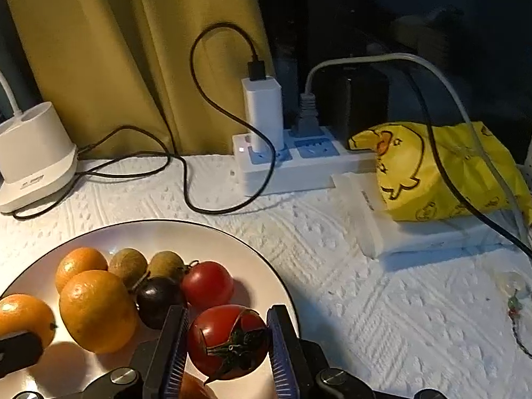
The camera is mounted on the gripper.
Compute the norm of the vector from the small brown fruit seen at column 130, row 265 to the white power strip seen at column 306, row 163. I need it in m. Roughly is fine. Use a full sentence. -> Taking depth into account, the small brown fruit seen at column 130, row 265 and the white power strip seen at column 306, row 163 are 0.16 metres apart.
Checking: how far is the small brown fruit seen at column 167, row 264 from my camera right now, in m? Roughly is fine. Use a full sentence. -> The range from the camera to the small brown fruit seen at column 167, row 264 is 0.19 metres.
